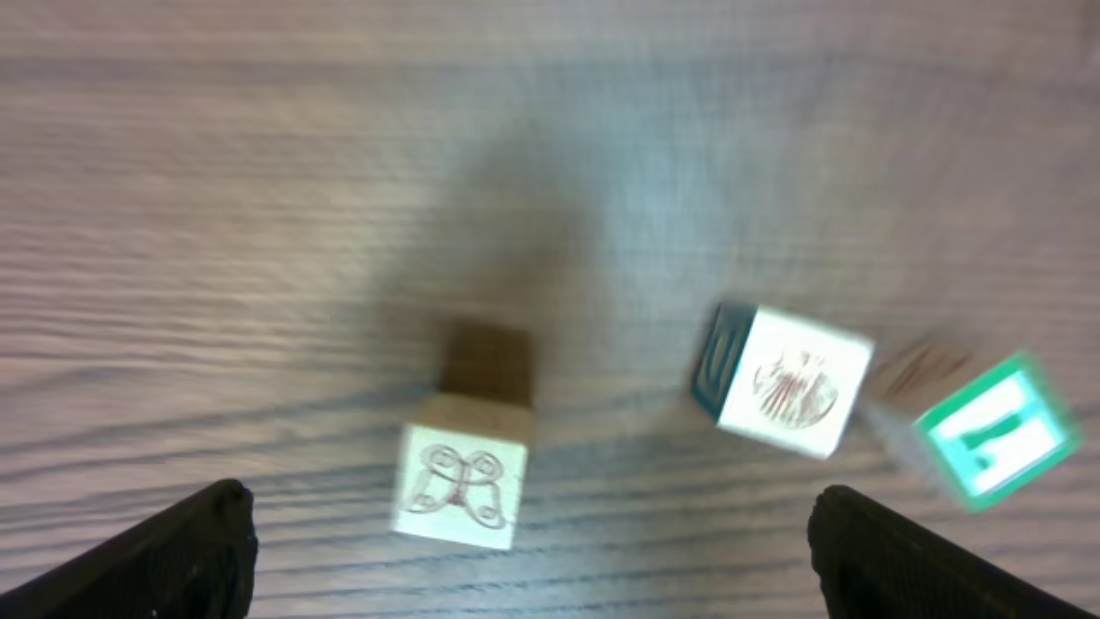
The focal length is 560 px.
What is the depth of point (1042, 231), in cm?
16.2
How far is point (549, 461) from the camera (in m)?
0.17
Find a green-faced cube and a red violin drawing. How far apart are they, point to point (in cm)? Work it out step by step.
Green-faced cube: pixel (968, 415), depth ≈ 13.6 cm
Red violin drawing: pixel (456, 482), depth ≈ 14.0 cm
Offset across the image ≈ 12.8 cm
Depth offset = 14.0 − 13.6 = 0.4 cm
Distance = √(offset across the image² + depth offset²) = √(12.8² + 0.4²) = 12.8 cm
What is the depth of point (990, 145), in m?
0.16
